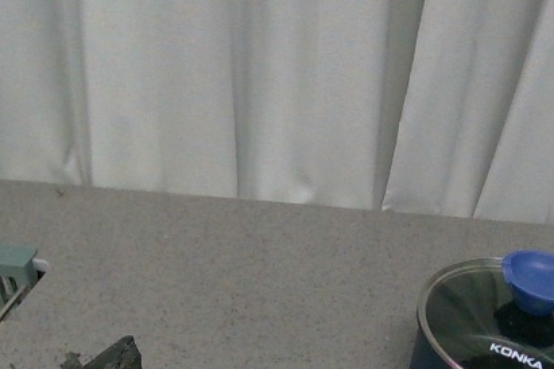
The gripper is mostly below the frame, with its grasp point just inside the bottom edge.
The along-axis distance from the fingertips to the pot @ (511,331) works out to 9 inches.
The side of the gripper that the pot @ (511,331) is on is the right.
